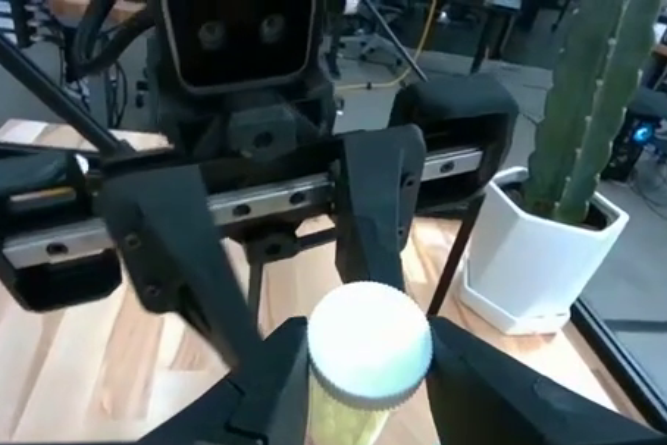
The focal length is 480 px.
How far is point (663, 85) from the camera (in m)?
3.396
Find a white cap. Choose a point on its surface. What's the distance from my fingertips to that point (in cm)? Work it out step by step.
Where the fingertips would meet: at (376, 342), depth ≈ 10.9 cm
White cap: at (369, 338), depth ≈ 9.4 cm
Forward = object depth - fingertip depth = 9.4 - 10.9 = -1.5 cm
Right of the fingertips ≈ -0.3 cm
Down from the fingertips ≈ -0.3 cm
Total distance = √(forward² + right² + down²) = √((-1.5)² + (-0.3)² + (-0.3)²) = 1.6 cm
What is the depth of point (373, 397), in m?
0.088
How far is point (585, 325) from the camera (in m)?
0.530
